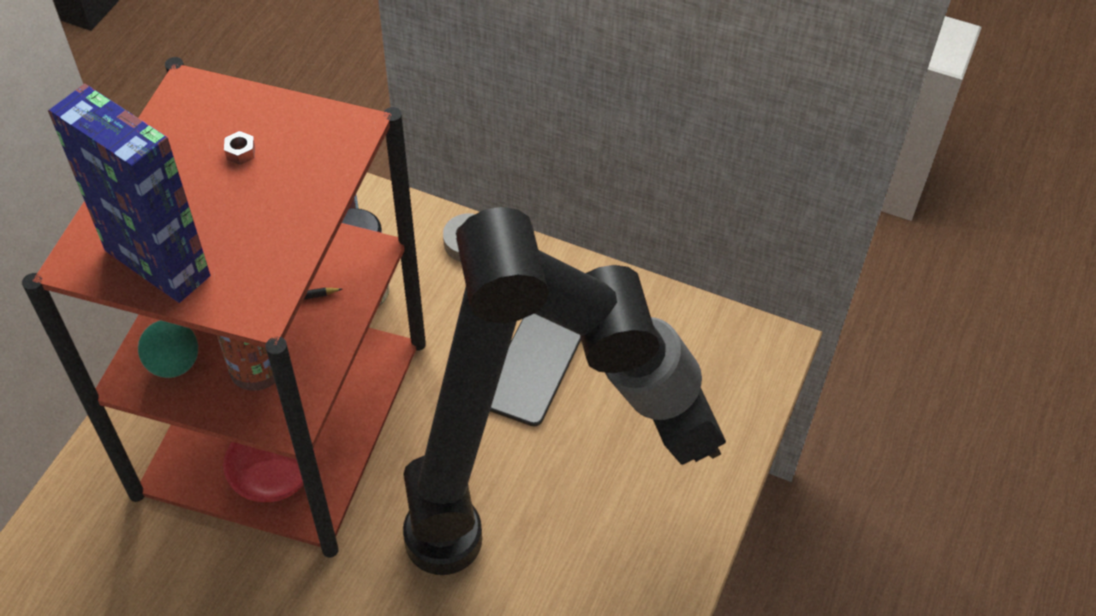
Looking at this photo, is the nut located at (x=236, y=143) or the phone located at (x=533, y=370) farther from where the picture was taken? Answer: The phone
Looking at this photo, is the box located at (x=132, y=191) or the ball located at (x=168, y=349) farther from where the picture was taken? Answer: The ball
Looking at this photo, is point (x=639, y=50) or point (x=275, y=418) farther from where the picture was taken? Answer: Point (x=639, y=50)
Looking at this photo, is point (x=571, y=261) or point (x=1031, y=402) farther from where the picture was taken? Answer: Point (x=1031, y=402)
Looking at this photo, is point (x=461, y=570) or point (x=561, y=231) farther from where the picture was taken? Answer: Point (x=561, y=231)
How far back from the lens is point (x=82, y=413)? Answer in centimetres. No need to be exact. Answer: 222 cm
